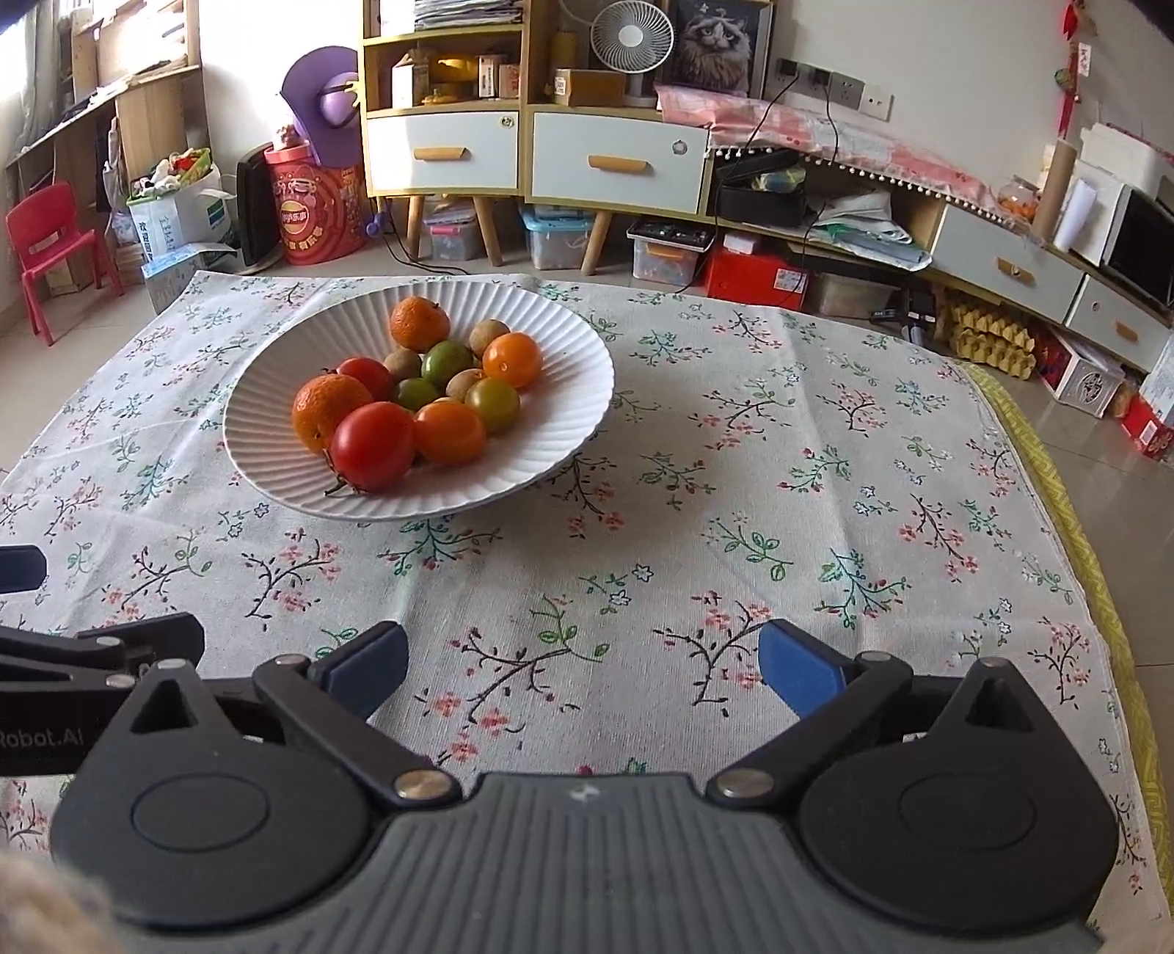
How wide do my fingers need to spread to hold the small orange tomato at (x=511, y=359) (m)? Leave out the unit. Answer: 0.031
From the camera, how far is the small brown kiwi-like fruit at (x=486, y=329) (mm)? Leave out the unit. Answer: 299
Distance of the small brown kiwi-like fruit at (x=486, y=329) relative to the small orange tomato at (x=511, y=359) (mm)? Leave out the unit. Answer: 38
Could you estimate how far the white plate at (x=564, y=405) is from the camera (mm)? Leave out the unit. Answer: 275
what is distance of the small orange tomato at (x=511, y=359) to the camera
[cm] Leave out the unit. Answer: 27.6
